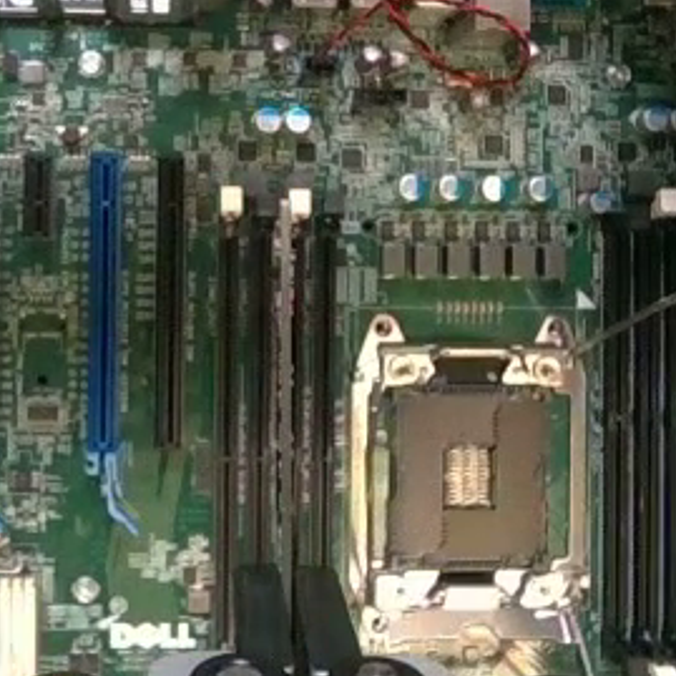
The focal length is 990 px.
(1) width of the CPU socket? Report lengths in m. Answer in JSON.
Solution: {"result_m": 0.078}
